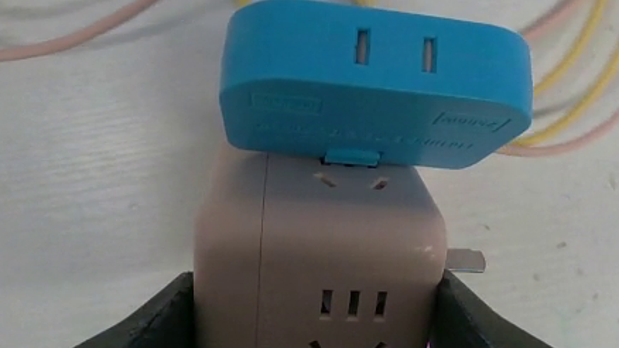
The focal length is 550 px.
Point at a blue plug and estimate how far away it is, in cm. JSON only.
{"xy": [334, 82], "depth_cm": 10.0}
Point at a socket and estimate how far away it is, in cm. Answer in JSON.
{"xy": [321, 258], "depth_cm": 12.1}
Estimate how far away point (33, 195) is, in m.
0.166
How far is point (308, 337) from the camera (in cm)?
12.7
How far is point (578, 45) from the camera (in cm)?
18.0
